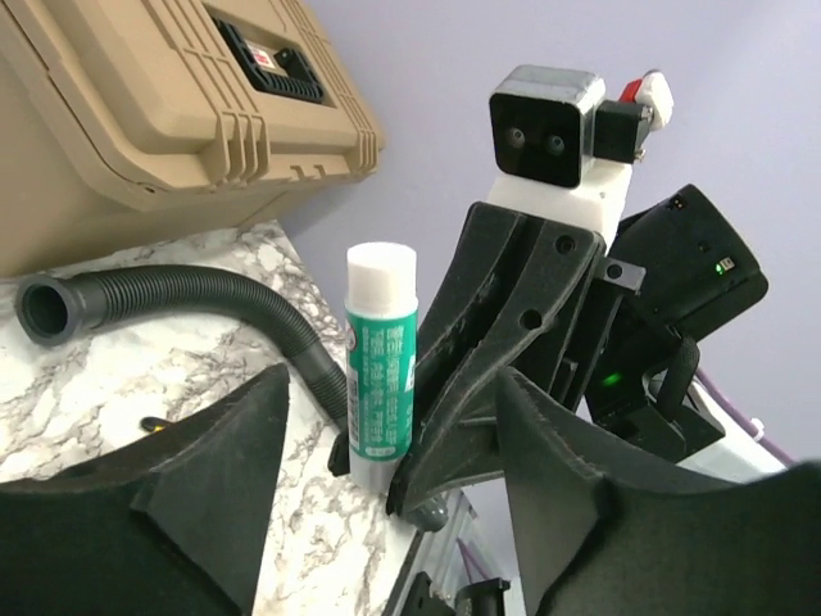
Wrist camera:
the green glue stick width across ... 2 cm
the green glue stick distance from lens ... 13 cm
